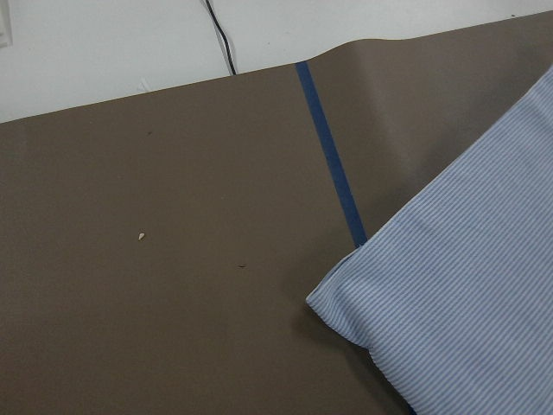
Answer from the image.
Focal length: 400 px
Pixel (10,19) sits 50.0 cm from the camera.
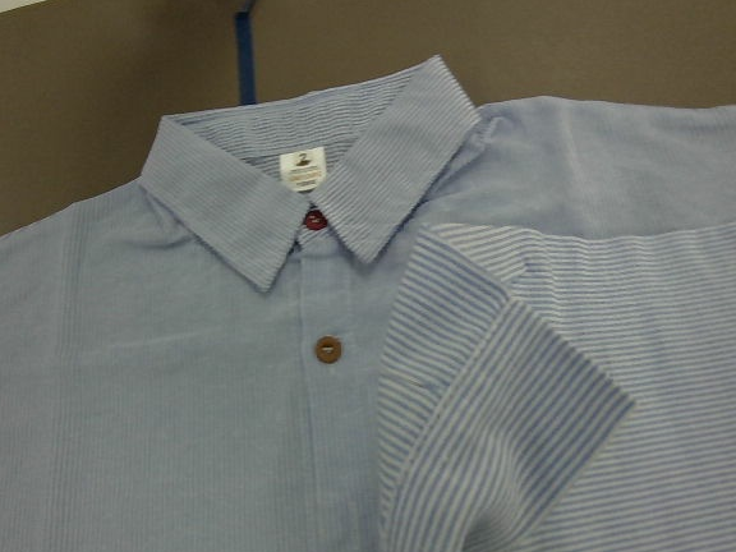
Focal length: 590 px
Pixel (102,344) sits 31.4 cm from the camera.
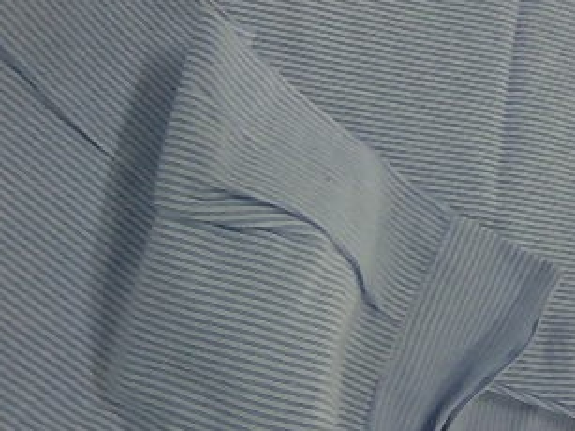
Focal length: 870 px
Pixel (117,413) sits 27.4 cm from the camera.
